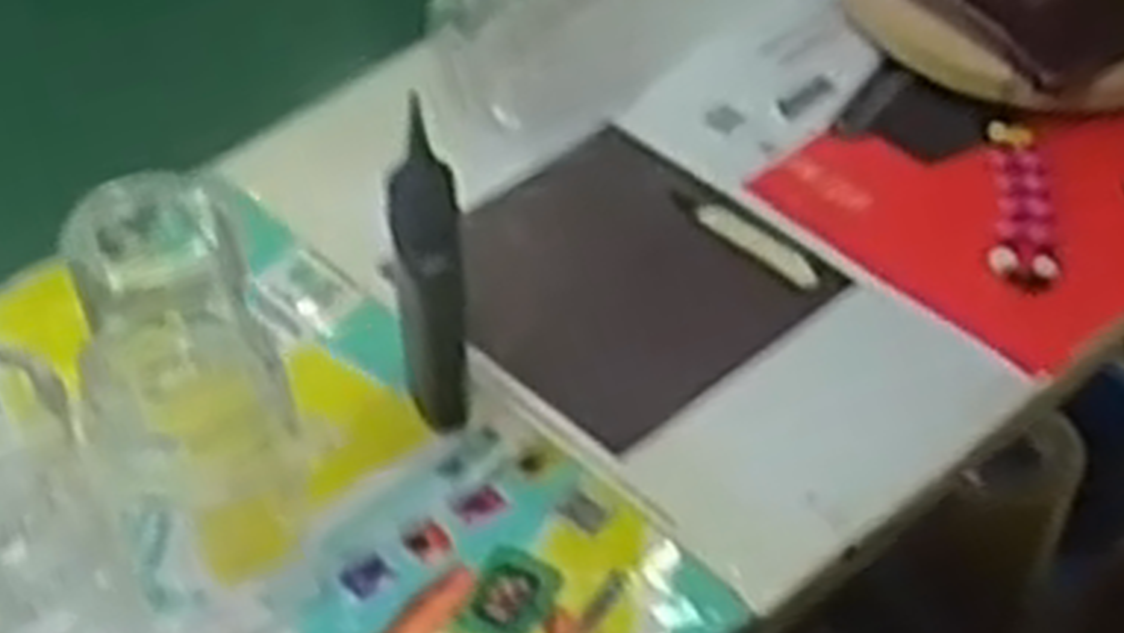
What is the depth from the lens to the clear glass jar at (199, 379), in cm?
61.7
